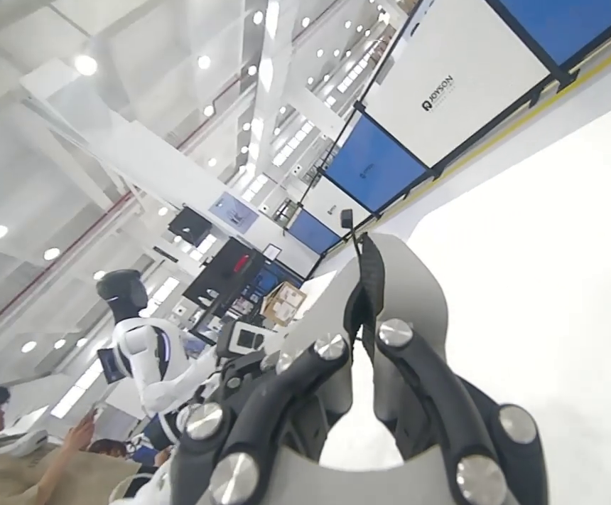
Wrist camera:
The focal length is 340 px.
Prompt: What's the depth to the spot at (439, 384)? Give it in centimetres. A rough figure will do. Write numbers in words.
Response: seven centimetres

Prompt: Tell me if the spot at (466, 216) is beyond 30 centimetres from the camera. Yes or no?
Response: yes

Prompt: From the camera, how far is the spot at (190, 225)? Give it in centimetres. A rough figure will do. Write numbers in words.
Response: four hundred seventy centimetres

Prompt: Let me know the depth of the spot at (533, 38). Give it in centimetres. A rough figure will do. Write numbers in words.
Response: one hundred seventy-six centimetres

